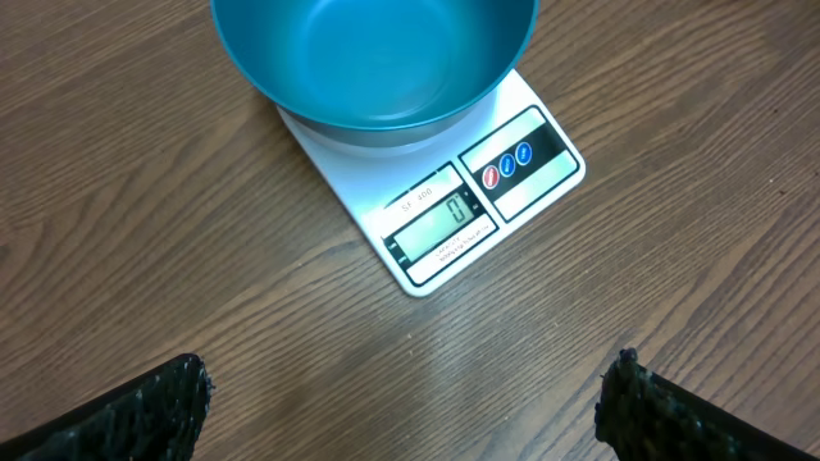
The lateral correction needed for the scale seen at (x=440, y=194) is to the right.
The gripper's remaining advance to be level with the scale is nineteen centimetres.
